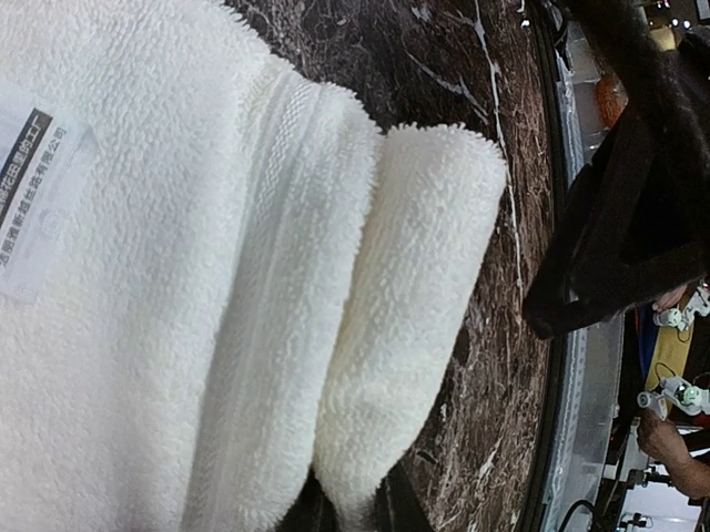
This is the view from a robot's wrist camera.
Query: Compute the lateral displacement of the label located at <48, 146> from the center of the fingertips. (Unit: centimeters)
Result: left 5.6 centimeters
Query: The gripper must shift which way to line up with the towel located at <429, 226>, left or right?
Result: right
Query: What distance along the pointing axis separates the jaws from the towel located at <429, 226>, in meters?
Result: 0.013 meters
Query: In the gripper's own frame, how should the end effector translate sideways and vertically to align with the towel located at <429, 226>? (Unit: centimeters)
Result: right 1.5 centimeters, up 6.3 centimeters
